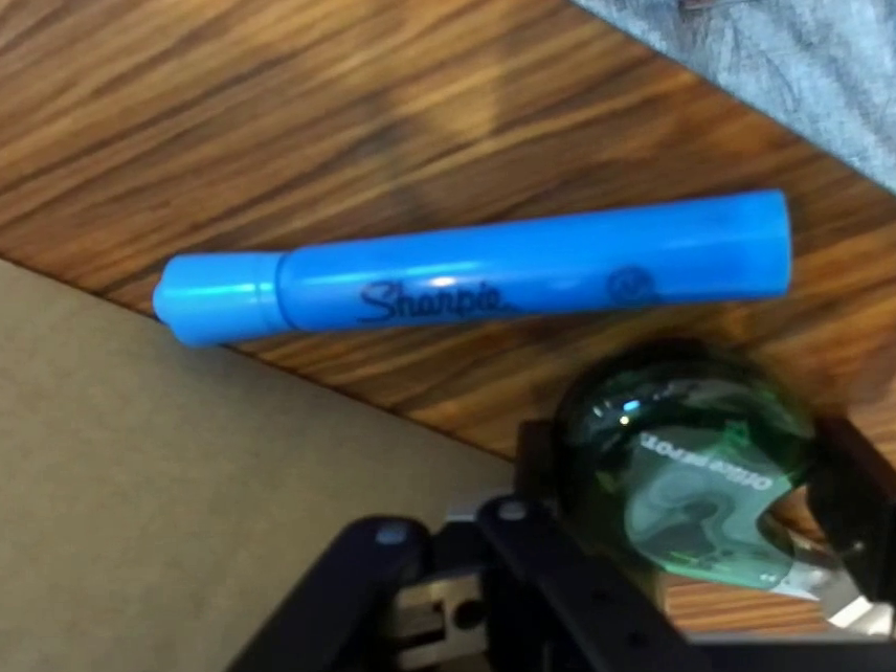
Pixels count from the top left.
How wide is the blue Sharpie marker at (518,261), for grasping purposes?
approximately 17 mm
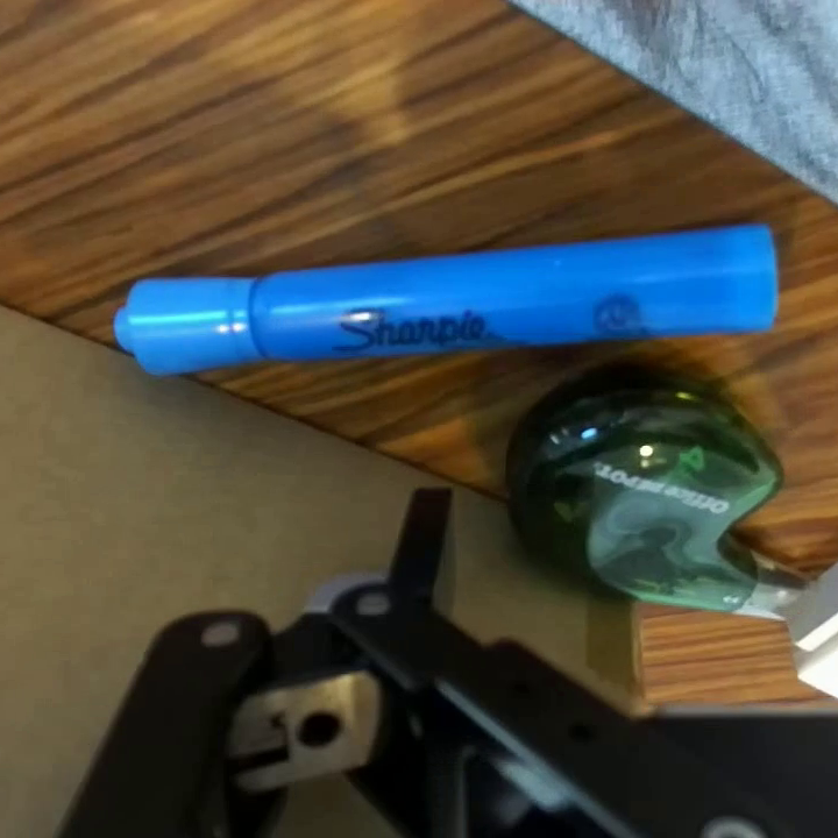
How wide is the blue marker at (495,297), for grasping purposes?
approximately 17 mm
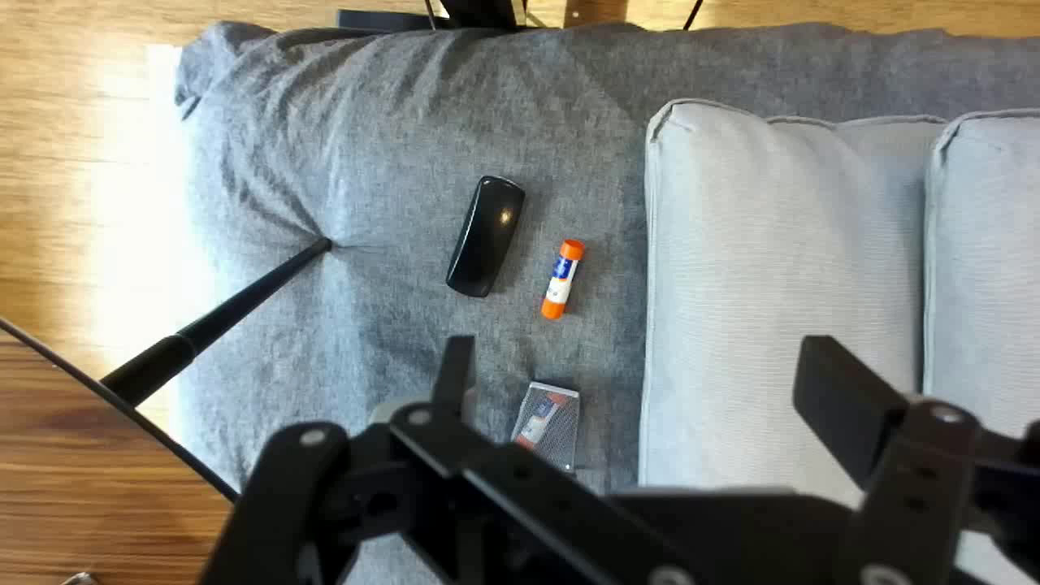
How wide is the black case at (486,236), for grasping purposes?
approximately 65 mm
